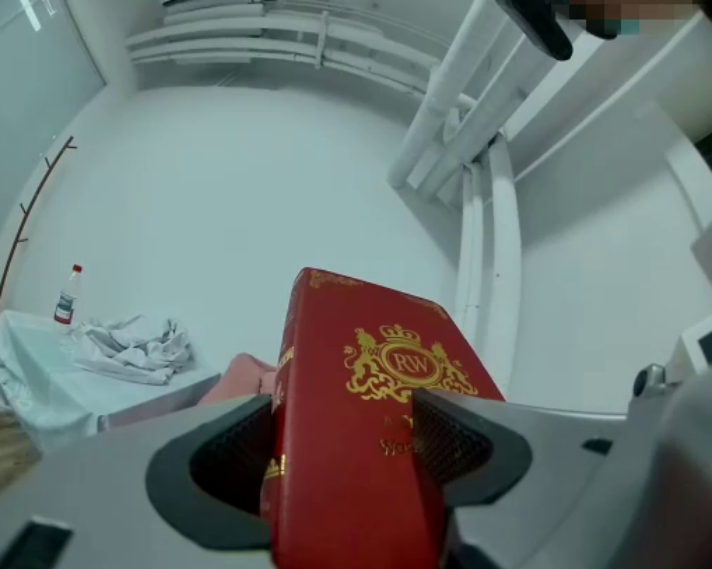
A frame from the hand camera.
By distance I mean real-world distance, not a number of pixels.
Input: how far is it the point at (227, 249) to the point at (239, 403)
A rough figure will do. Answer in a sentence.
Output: From the point at (227, 249) to the point at (239, 403) it is 99cm.
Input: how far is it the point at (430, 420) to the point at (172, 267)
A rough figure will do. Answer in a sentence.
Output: From the point at (430, 420) to the point at (172, 267) it is 116cm.
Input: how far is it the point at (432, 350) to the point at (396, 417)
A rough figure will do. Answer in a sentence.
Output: From the point at (432, 350) to the point at (396, 417) it is 6cm.
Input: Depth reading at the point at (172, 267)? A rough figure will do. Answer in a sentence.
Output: The z-distance from the camera to the point at (172, 267) is 80cm.
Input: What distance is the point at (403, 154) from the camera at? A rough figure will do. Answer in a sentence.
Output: Relative to the camera, the point at (403, 154) sits at a depth of 99cm.
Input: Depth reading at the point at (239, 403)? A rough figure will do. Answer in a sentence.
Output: The range from the camera to the point at (239, 403) is 9cm.
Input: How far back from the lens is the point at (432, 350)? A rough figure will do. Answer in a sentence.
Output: Looking through the camera, the point at (432, 350) is about 16cm away.
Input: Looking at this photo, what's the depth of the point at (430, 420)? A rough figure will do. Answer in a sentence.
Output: The point at (430, 420) is at a depth of 9cm.
